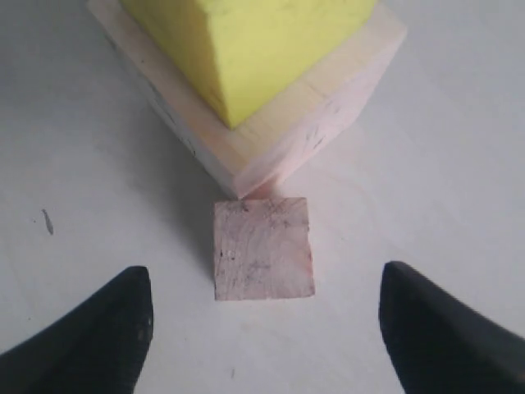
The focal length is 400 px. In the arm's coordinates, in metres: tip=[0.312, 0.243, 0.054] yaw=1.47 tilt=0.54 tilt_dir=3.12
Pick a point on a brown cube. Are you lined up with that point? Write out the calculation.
Brown cube: at (263, 254)
Spot straight below the gripper: (267, 285)
Offset right in the picture ≈ -0.002 m
Offset up in the picture ≈ 0.012 m
Picture right, in the arm's axes = (cos(yaw), sin(yaw)) = (cos(1.47), sin(1.47)) = (0.101, 0.995)
Picture up, in the arm's axes = (-sin(yaw), cos(yaw)) = (-0.995, 0.101)
Move = offset right · picture right + offset up · picture up = -0.002 · (0.101, 0.995) + 0.012 · (-0.995, 0.101) = (-0.012, -0.001) m
Goal = tip + move = (0.312, 0.243) + (-0.012, -0.001) = (0.300, 0.242) m
Length of the move = √((-0.012)² + (-0.001)²) = 0.012 m
Lined up (within 0.02 m)? 0.012 < 0.02, so yes
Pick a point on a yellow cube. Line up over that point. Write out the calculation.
Yellow cube: at (239, 49)
Spot straight below the gripper: (267, 285)
Offset right in the picture ≈ -0.006 m
Offset up in the picture ≈ 0.057 m
Picture right, in the arm's axes = (cos(yaw), sin(yaw)) = (cos(1.47), sin(1.47)) = (0.101, 0.995)
Picture up, in the arm's axes = (-sin(yaw), cos(yaw)) = (-0.995, 0.101)
Move = offset right · picture right + offset up · picture up = -0.006 · (0.101, 0.995) + 0.057 · (-0.995, 0.101) = (-0.057, 0.000) m
Goal = tip + move = (0.312, 0.243) + (-0.057, 0.000) = (0.255, 0.243) m
Length of the move = √((-0.057)² + 0.000²) = 0.057 m
Lined up to begin with (within 0.02 m)? 0.057 ≥ 0.02, so no
